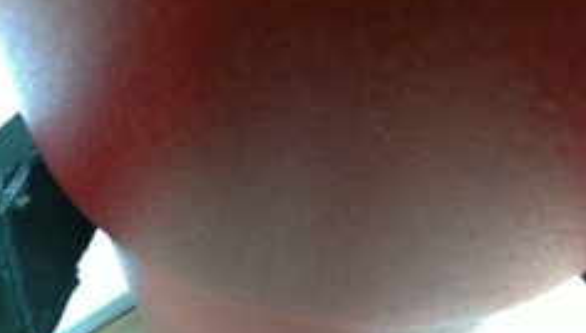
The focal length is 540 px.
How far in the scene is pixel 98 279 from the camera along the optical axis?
17.6 cm

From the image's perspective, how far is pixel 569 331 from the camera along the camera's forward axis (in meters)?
0.188

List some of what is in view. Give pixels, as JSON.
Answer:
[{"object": "cup", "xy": [351, 78]}]

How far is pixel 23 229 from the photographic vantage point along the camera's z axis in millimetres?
74

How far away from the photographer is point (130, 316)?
174 millimetres

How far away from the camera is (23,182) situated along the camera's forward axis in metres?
0.073

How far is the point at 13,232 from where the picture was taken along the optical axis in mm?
71
